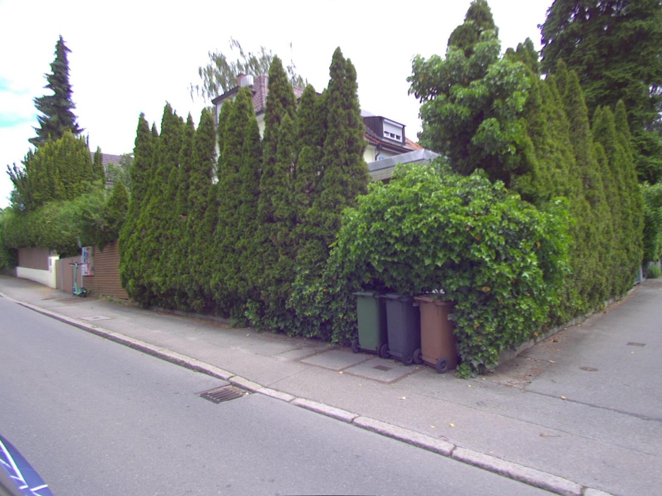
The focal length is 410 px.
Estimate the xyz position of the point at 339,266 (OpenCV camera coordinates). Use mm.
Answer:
(134, 265, 6181)

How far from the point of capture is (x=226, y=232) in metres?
8.11

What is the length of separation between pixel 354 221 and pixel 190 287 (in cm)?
513

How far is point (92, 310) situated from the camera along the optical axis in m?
11.3

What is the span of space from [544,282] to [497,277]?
69 cm

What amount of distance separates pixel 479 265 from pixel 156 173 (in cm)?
897

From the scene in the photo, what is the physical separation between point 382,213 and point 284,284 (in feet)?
8.04

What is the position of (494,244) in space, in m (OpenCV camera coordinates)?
(1.86, -0.04, 4.69)

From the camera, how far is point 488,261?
186 inches

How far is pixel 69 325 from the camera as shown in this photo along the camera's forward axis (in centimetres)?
939

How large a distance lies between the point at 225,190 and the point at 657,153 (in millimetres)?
22029

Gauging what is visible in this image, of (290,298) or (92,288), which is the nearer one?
(290,298)

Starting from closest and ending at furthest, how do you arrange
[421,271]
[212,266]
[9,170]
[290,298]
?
[421,271] < [290,298] < [212,266] < [9,170]

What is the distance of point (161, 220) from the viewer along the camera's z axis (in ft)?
33.9

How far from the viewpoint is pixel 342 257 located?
594 centimetres

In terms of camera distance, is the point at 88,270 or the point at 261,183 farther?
the point at 88,270

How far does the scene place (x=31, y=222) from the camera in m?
18.4

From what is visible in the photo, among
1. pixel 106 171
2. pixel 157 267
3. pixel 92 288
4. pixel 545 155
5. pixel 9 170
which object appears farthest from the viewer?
pixel 106 171

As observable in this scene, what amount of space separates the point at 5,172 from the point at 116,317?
1255 centimetres

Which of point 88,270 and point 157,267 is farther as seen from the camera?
point 88,270

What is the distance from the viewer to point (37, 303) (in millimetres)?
13251

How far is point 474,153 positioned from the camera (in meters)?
5.50

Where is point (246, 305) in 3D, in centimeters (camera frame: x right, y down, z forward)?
(-169, 112, 829)
